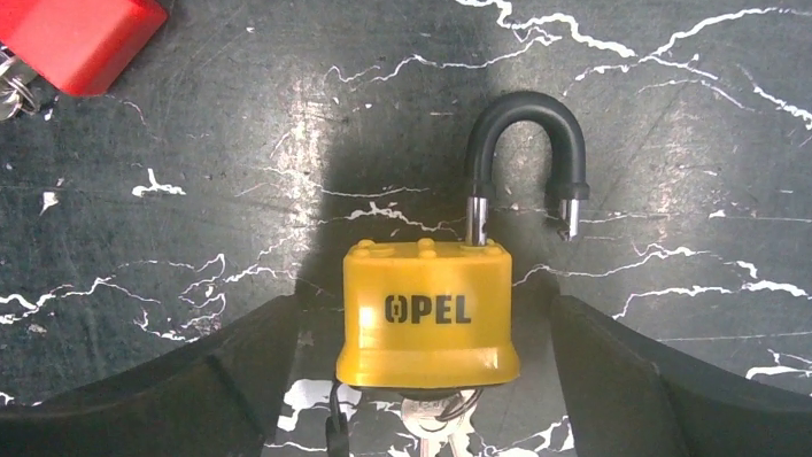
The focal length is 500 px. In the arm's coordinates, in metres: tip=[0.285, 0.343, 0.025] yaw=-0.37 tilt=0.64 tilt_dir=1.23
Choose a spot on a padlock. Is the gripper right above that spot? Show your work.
Padlock: pixel (427, 348)
Going straight down, the gripper lands at: (424, 305)
Gap right in the picture ≈ 0.002 m
Gap up in the picture ≈ -0.002 m
Picture right, in the arm's axes = (cos(yaw), sin(yaw)) = (cos(-0.37), sin(-0.37)) = (0.932, -0.362)
Picture up, in the arm's axes = (-sin(yaw), cos(yaw)) = (0.362, 0.932)
Move = gap right × picture right + gap up × picture up = 0.002 × (0.932, -0.362) + (-0.002) × (0.362, 0.932) = (0.001, -0.003) m
New position = tip + move = (0.285, 0.343) + (0.001, -0.003) = (0.286, 0.340) m
Distance to move = √(0.001² + (-0.003)²) = 0.003 m
Lined up (within 0.02 m)? 0.003 < 0.02, so yes
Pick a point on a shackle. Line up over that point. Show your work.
Shackle: pixel (522, 105)
Going straight down, the gripper lands at: (424, 305)
Gap right in the picture ≈ 0.028 m
Gap up in the picture ≈ 0.058 m
Picture right, in the arm's axes = (cos(yaw), sin(yaw)) = (cos(-0.37), sin(-0.37)) = (0.932, -0.362)
Picture up, in the arm's axes = (-sin(yaw), cos(yaw)) = (0.362, 0.932)
Move = gap right × picture right + gap up × picture up = 0.028 × (0.932, -0.362) + 0.058 × (0.362, 0.932) = (0.047, 0.044) m
New position = tip + move = (0.285, 0.343) + (0.047, 0.044) = (0.332, 0.387) m
Distance to move = √(0.047² + 0.044²) = 0.064 m
Lined up before moving (within 0.02 m)? 0.064 ≥ 0.02, so no
